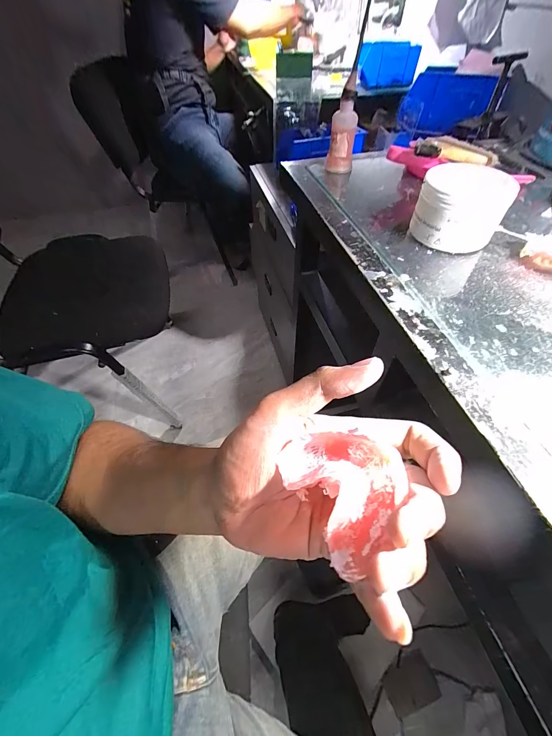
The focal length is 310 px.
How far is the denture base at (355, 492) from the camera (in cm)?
15.6
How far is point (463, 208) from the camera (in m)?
0.309
